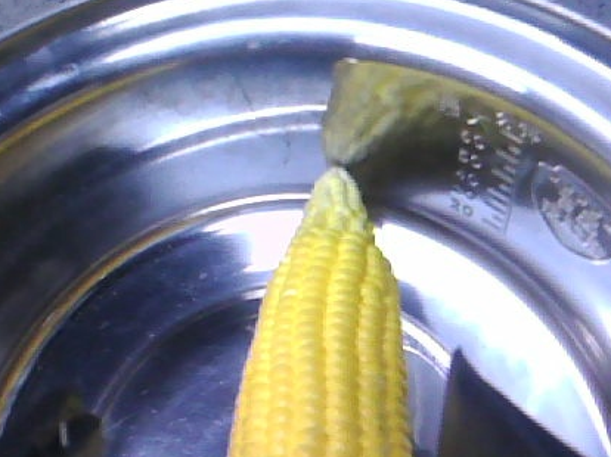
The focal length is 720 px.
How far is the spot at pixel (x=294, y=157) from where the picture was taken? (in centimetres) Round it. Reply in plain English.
The spot at pixel (x=294, y=157) is at a depth of 22 cm.
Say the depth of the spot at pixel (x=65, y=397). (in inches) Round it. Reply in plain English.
The z-distance from the camera to the spot at pixel (x=65, y=397) is 4 in.
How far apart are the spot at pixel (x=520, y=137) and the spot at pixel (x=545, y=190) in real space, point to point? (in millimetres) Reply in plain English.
The straight-line distance between the spot at pixel (x=520, y=137) and the spot at pixel (x=545, y=190) is 16 mm.
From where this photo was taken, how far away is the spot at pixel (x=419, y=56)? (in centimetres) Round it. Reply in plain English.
The camera is separated from the spot at pixel (x=419, y=56) by 18 cm.
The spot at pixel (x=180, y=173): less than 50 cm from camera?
yes
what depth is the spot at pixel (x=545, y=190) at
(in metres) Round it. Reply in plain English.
The distance from the camera to the spot at pixel (x=545, y=190) is 0.19 m.
